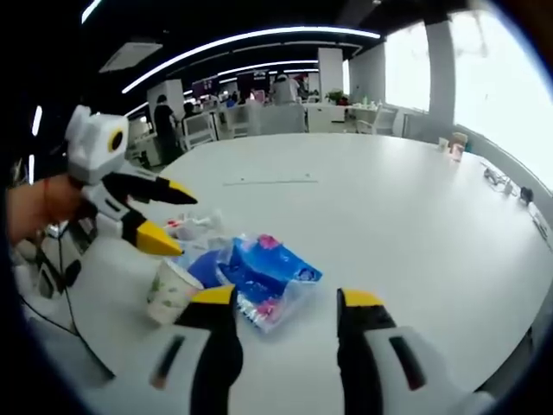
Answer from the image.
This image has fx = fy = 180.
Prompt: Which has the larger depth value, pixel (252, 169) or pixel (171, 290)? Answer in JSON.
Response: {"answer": "pixel (252, 169)"}

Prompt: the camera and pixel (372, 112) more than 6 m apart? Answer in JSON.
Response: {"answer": false}

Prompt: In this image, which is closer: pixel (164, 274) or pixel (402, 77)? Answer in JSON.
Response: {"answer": "pixel (164, 274)"}

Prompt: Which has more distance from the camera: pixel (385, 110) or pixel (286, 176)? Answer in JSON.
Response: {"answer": "pixel (385, 110)"}

